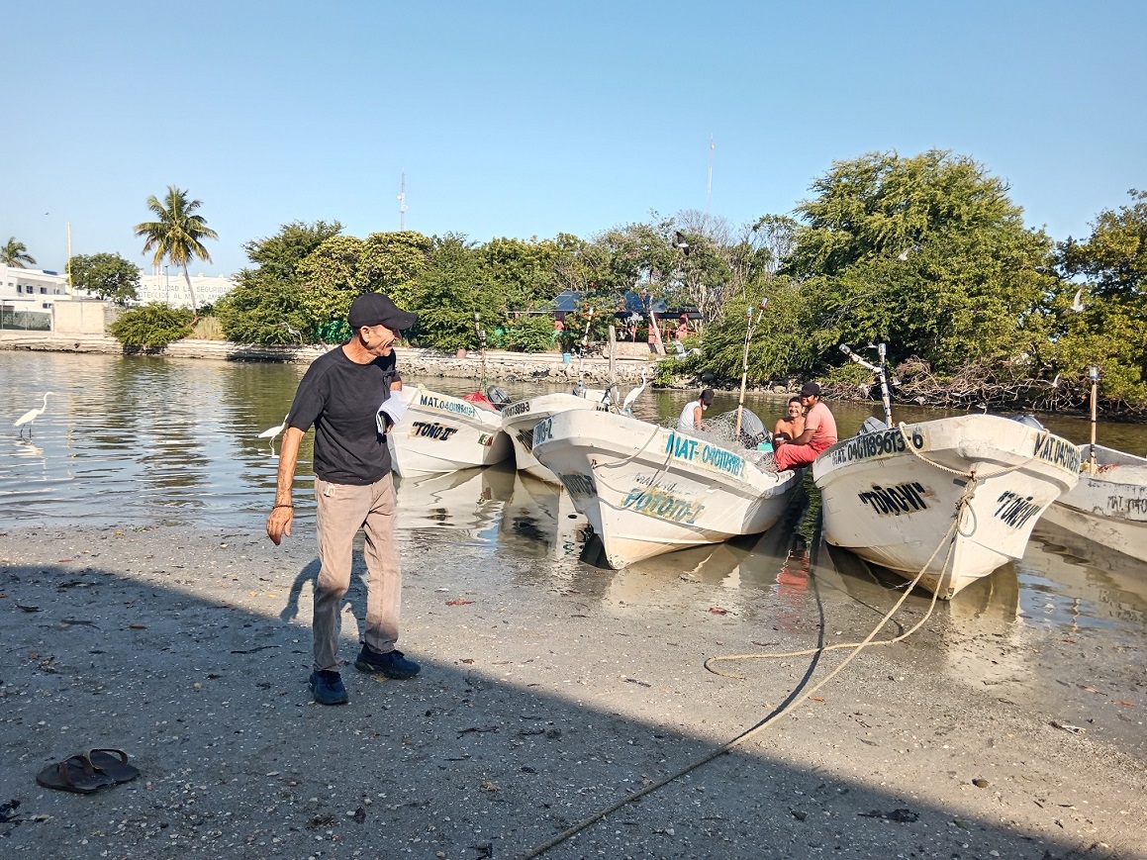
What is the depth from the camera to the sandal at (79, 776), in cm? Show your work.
Opposite edges: (36, 777), (113, 781)
Physical size parallel to the image plane ≈ 25.4 cm
Size in the image = √((113 - 36)² + (781 - 777)²) = 77 px
Focal length ≈ 890 px
Distance = focal length × physical size / size in the image = 890 × 25.4 / 77 = 293.6 cm
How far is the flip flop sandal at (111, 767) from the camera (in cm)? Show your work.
Opposite edges: (94, 748), (134, 778)
Physical size parallel to the image plane ≈ 17.2 cm
Size in the image = √((134 - 94)² + (778 - 748)²) = 50 px
Distance = focal length × physical size / size in the image = 890 × 17.2 / 50 = 306.2 cm
